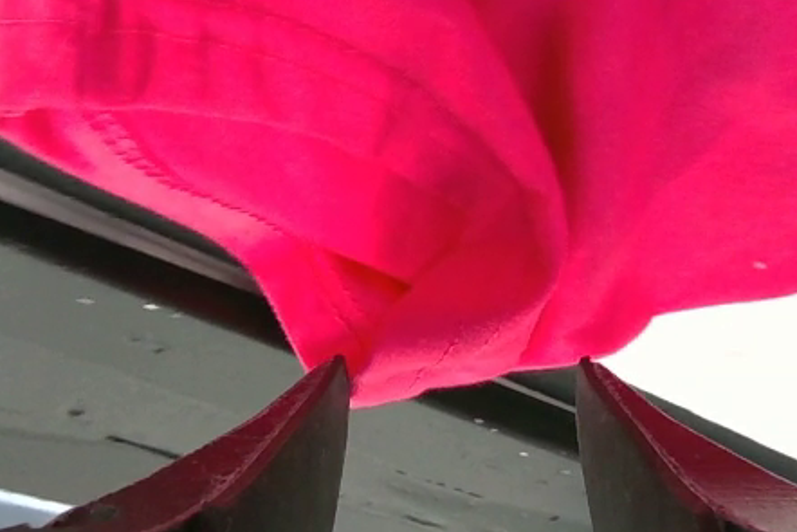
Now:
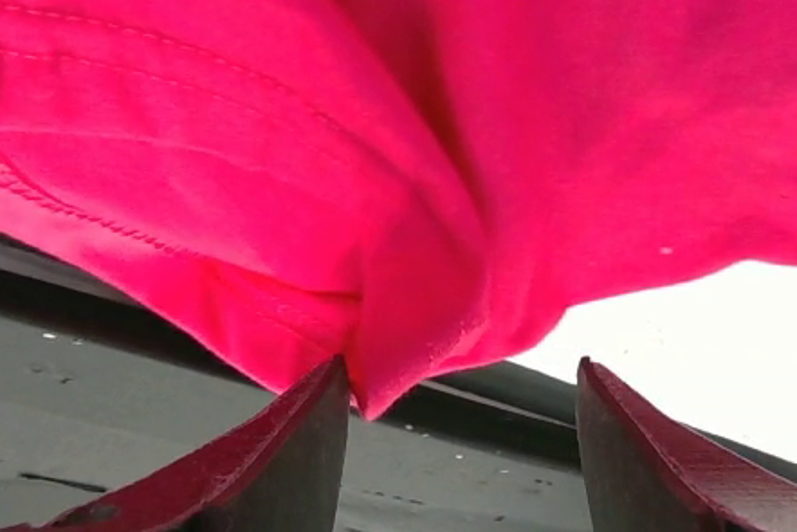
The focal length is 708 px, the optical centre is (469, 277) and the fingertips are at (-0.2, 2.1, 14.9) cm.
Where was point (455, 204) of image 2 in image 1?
[548, 207]
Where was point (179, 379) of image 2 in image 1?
[260, 356]
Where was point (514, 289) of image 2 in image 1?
[587, 293]
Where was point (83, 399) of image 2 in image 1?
[173, 369]
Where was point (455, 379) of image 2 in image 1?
[527, 378]
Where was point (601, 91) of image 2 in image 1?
[719, 105]
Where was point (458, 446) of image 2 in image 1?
[525, 444]
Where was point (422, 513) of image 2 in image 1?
[480, 506]
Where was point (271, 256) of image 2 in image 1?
[368, 244]
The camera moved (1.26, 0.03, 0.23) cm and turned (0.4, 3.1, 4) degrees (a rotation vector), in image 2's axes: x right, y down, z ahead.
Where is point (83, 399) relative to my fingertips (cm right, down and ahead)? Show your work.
In image 1: (173, 369)
Lens distortion: small
Corrected for the turn = (173, 369) rotated by (-0.4, -3.1, -4) degrees = (134, 399)
Shift in x = 134 - 83 = 51 px
Pixels from centre = 134 - 469 = -335 px
Depth = (focal length × move right - pixels from centre × move ahead) / shift = (708 × 1.26 - (-335) × 0.23) / 51 = (892.08 - (-77.05)) / 51 = 969.13 / 51 = 19.0 cm
Right of the camera = (x - centre x) × depth / focal length = (83 - 469) × 19.0 / 708 = -10.4 cm
Down from the camera = (y - centre y) × depth / focal length = (399 - 277) × 19.0 / 708 = 3.3 cm
From the fingertips = (right, down, depth) - fingertips = (-10.4, 3.3, 19.0) - (-0.2, 2.1, 14.9) = (-10.2, 1.2, 4.1) cm
Between the fingers? no
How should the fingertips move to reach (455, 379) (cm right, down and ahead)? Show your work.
In image 1: (527, 378)
Lens distortion: small
Corrected for the turn = (527, 378) rotated by (-0.4, -3.1, -4) degrees = (496, 380)
Shift in x = 496 - 455 = 41 px
Pixels from centre = 496 - 469 = 27 px
Depth = (focal length × move right - pixels from centre × move ahead) / shift = (708 × 1.26 - 27 × 0.23) / 41 = (892.08 - 6.21) / 41 = 885.87 / 41 = 21.6 cm
Right of the camera = (x - centre x) × depth / focal length = (455 - 469) × 21.6 / 708 = -0.4 cm
Down from the camera = (y - centre y) × depth / focal length = (379 - 277) × 21.6 / 708 = 3.1 cm
From the fingertips = (right, down, depth) - fingertips = (-0.4, 3.1, 21.6) - (-0.2, 2.1, 14.9) = (-0.2, 1.0, 6.7) cm
Between the fingers? no
